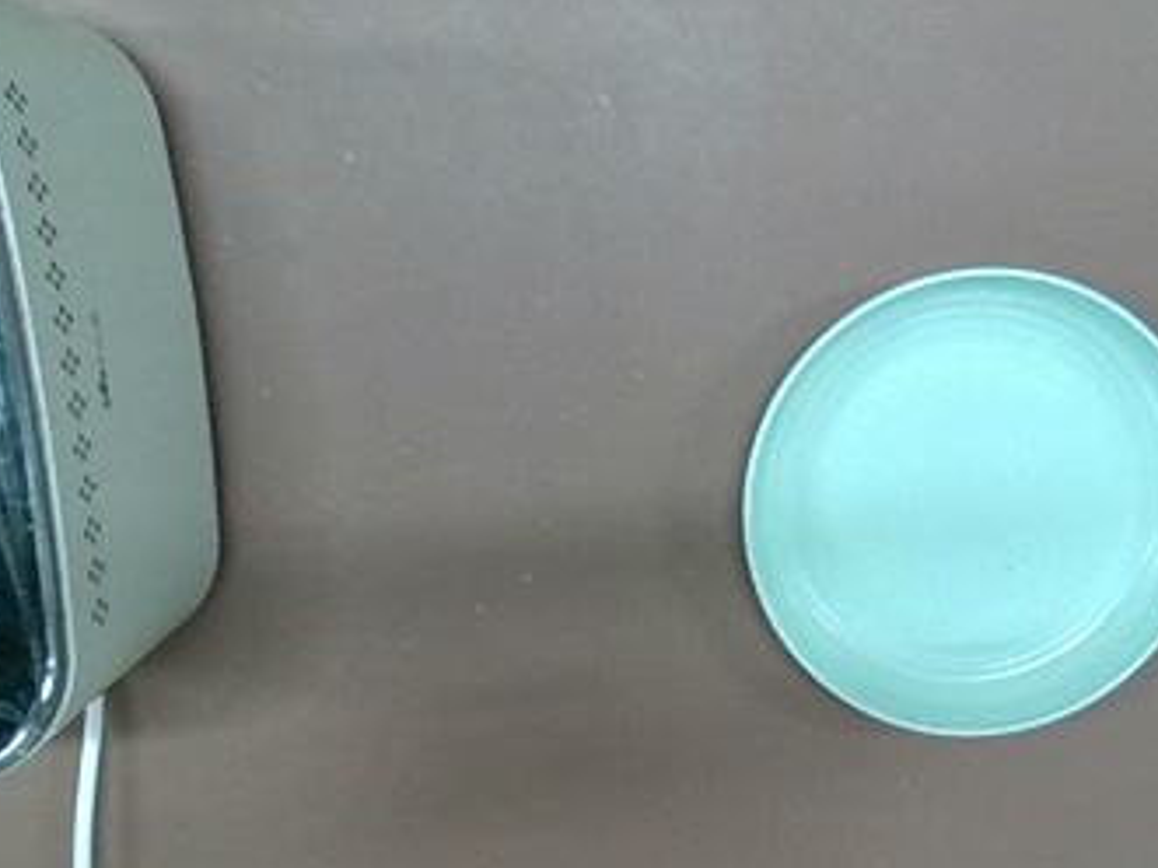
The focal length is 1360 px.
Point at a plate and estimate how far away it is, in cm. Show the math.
Position in the image: (977, 502)
Edges: (981, 271), (981, 733)
Apparent size = 733 - 271 = 462 px
Real size ≈ 19.8 cm
Distance = focal length · real size / apparent size = 1360 · 19.8 / 462 = 58.3 cm
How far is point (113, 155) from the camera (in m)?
0.471
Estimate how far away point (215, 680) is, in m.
0.587
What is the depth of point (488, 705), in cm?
59.4
